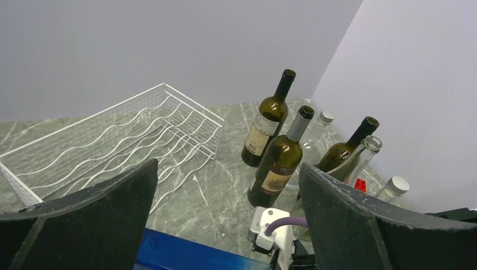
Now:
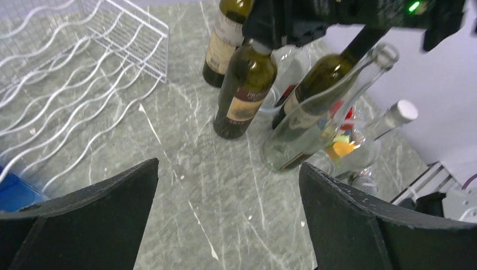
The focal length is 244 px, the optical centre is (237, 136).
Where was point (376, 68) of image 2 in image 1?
[368, 152]
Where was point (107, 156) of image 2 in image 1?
[168, 212]
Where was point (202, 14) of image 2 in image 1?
[242, 112]
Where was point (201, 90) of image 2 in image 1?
[239, 167]
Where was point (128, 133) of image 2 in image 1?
[184, 195]
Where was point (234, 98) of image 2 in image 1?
[270, 171]
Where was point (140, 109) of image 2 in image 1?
[194, 178]
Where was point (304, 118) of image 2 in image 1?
hidden
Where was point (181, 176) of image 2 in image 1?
[223, 234]
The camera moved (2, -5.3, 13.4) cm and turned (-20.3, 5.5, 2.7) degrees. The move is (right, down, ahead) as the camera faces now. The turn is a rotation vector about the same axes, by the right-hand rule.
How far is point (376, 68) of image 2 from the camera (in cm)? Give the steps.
Match in image 1: (368, 152)
Lens distortion: small
Corrected for the turn = (368, 152) rotated by (20.3, -5.5, -2.7) degrees = (343, 59)
Parallax in x = 343 - 376 = -33 px
Pixels from centre = 343 - 237 = 106 px
Depth = (focal length * move right - pixels from centre * move ahead) / parallax = (244 * 2 - 106 * 13.4) / (-33) = (488 - 1420.4) / (-33) = -932.4 / (-33) = 28.3 cm
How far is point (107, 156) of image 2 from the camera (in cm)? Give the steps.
Match in image 1: (168, 212)
Lens distortion: small
Corrected for the turn = (168, 212) rotated by (20.3, -5.5, -2.7) degrees = (147, 128)
Parallax in x = 147 - 107 = 40 px
Pixels from centre = 147 - 237 = -90 px
Depth = (focal length * move right - pixels from centre * move ahead) / parallax = (244 * 2 - (-90) * 13.4) / 40 = (488 - (-1206)) / 40 = 1694 / 40 = 42.4 cm
